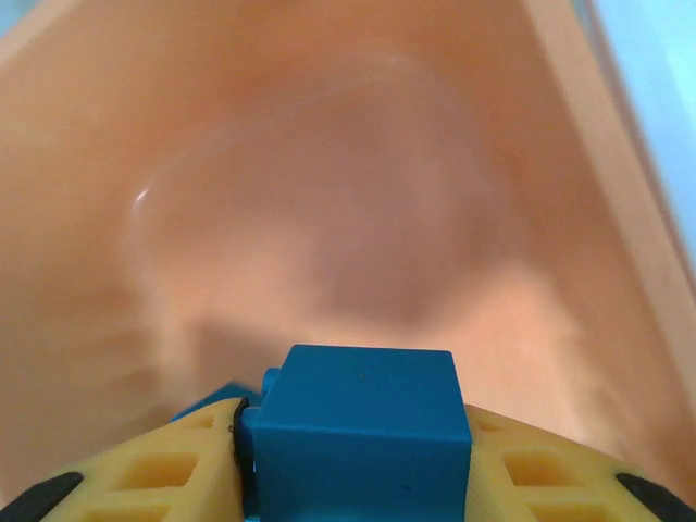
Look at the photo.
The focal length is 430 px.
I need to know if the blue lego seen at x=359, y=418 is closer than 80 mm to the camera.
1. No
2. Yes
2
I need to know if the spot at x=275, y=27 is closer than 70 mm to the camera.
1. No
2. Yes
1
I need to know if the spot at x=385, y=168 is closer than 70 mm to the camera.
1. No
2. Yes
1
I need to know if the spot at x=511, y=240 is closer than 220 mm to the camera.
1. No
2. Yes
2
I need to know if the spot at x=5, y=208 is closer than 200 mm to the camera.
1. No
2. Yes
2
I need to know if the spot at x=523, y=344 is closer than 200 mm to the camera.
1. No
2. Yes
2
